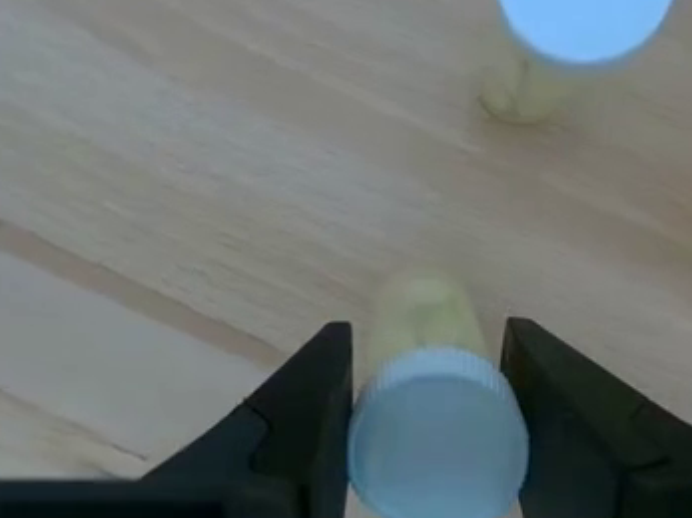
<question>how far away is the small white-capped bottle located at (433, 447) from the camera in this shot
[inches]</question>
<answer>approximately 3.4 inches</answer>
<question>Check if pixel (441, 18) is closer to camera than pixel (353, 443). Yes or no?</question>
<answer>no</answer>
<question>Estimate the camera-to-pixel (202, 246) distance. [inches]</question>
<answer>approximately 6.5 inches</answer>
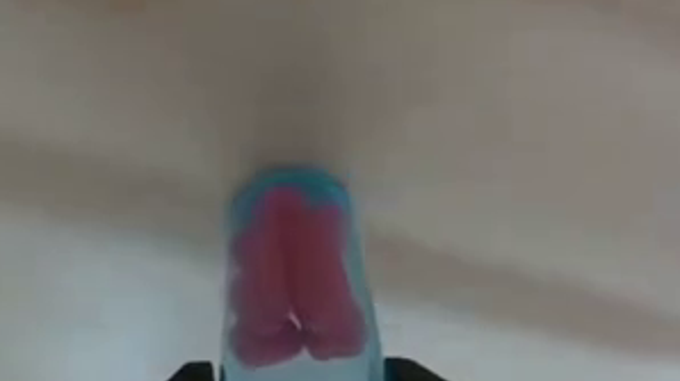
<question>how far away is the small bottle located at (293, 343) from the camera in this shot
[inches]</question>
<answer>approximately 3.6 inches</answer>
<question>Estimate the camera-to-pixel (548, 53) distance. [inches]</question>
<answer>approximately 4.7 inches</answer>
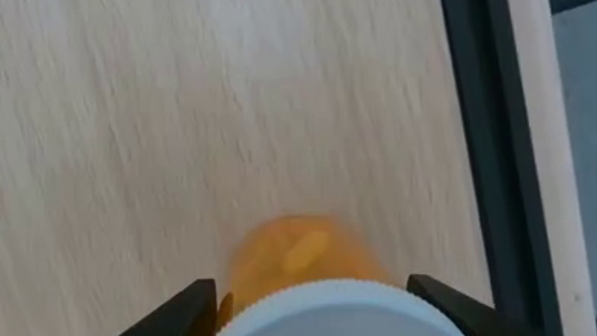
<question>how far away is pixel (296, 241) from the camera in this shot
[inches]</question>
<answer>approximately 5.1 inches</answer>
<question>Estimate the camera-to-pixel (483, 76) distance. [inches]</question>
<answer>approximately 5.5 inches</answer>
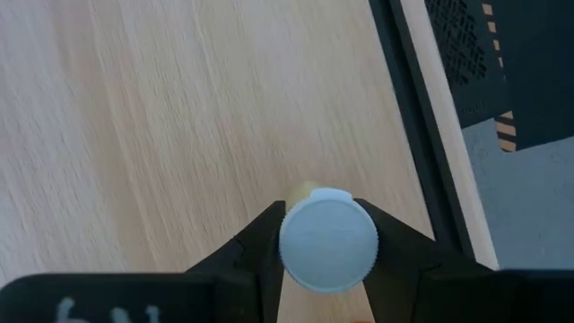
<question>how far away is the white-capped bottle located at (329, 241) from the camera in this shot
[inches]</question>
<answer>approximately 3.0 inches</answer>
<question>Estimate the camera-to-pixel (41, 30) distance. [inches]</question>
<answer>approximately 5.1 inches</answer>
